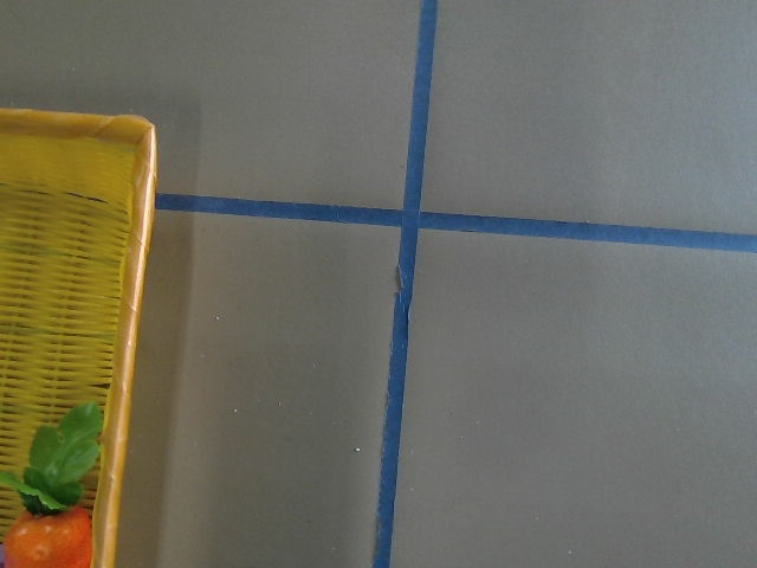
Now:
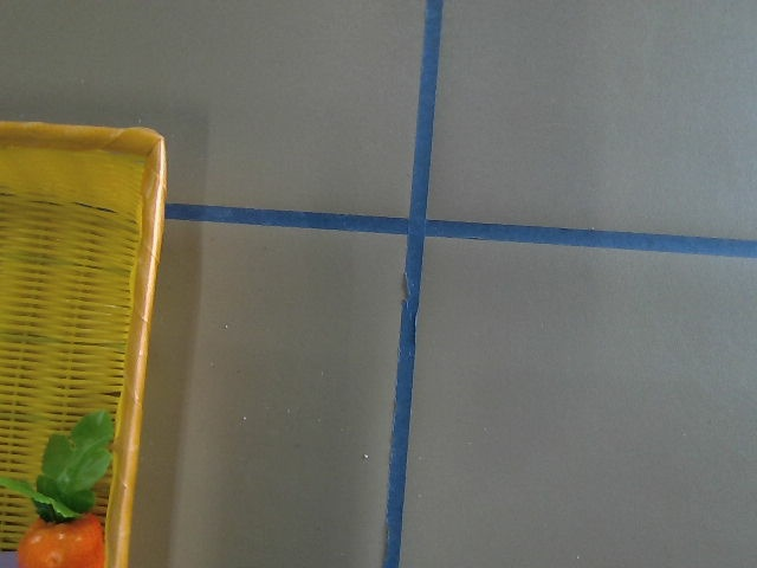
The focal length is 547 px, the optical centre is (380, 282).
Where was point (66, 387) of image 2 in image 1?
[55, 379]
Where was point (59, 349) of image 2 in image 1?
[48, 340]
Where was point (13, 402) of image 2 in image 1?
[2, 394]
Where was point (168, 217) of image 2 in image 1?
[159, 207]
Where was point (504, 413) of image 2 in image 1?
[497, 407]
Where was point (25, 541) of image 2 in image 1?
[11, 533]
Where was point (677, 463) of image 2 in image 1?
[670, 457]
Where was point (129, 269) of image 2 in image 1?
[119, 259]
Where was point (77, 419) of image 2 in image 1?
[65, 411]
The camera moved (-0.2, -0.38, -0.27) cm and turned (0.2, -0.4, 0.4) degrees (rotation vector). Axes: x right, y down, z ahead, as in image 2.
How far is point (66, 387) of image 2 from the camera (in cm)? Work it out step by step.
Same point in image 1: (55, 379)
Lens distortion: small
With the camera's turn undone = (55, 379) rotated by (-0.2, 0.4, -0.4) degrees = (61, 383)
Shift in x = 61 - 66 = -5 px, too small to triangulate
Depth by eye ≈ 33.6 cm
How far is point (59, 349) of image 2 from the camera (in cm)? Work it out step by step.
Same point in image 1: (48, 340)
Lens distortion: small
With the camera's turn undone = (48, 340) rotated by (-0.2, 0.4, -0.4) degrees = (53, 344)
Shift in x = 53 - 59 = -6 px, too small to triangulate
Depth by eye ≈ 33.6 cm
